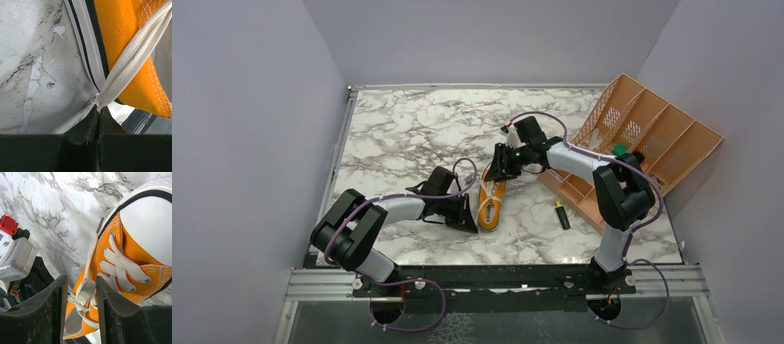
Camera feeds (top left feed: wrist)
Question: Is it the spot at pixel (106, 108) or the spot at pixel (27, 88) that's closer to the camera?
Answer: The spot at pixel (27, 88)

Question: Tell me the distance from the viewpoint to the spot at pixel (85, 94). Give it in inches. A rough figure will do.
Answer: Roughly 6 in

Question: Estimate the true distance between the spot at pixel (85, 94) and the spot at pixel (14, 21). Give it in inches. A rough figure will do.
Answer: Roughly 3 in

